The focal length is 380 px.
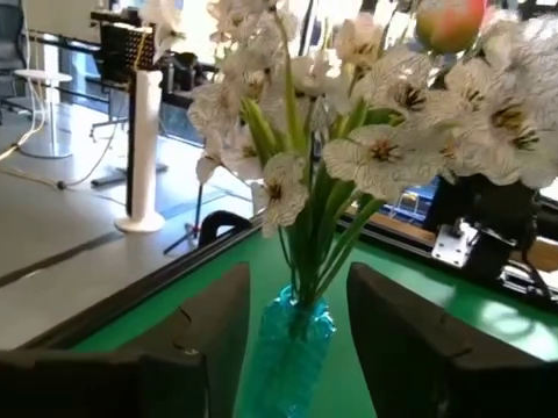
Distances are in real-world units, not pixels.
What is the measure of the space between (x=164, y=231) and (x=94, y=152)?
160.3 cm

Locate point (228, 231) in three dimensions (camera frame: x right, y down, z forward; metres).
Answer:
(-0.084, 0.037, 0.615)

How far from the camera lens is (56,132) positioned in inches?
147.49

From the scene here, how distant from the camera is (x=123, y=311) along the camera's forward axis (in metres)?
0.41

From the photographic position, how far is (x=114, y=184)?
2954 millimetres

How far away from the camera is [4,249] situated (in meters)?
1.91

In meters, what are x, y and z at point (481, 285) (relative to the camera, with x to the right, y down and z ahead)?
(0.334, 0.126, 0.633)

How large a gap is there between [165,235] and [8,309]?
986mm

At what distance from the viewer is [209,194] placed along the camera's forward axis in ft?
10.26

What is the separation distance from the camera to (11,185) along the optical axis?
2580 millimetres

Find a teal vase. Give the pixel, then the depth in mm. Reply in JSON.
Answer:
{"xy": [290, 353], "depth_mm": 268}

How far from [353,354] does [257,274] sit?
17.5 centimetres

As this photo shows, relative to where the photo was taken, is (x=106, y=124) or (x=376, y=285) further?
(x=106, y=124)

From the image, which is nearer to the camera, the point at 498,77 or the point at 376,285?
the point at 376,285

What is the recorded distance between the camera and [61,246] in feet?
6.68

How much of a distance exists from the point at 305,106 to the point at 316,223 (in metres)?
0.07

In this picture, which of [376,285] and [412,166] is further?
[412,166]

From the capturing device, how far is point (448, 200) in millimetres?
920
